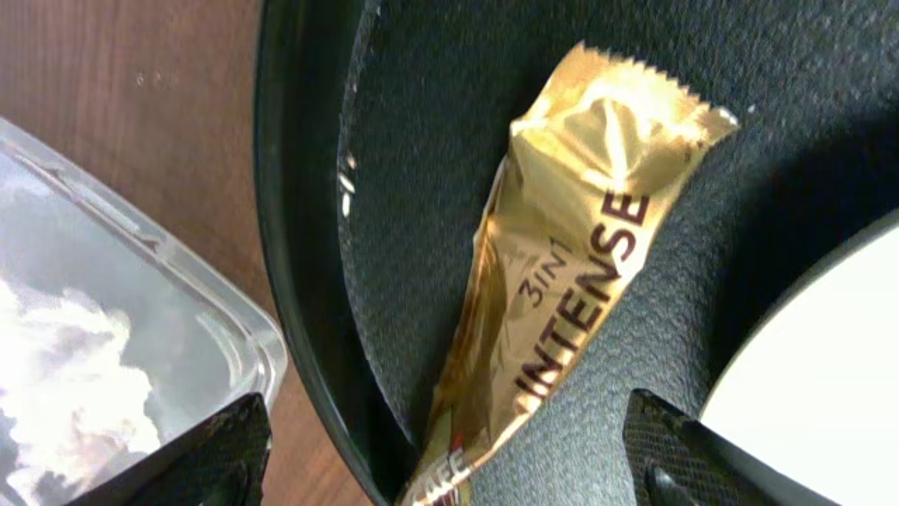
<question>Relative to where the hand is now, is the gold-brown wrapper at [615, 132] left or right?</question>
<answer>Right.</answer>
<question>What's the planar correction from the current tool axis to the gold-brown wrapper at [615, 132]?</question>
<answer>1.4 inches to the right, 2.1 inches up.</answer>
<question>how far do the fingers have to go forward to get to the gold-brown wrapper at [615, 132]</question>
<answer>Around 0.9 inches.</answer>
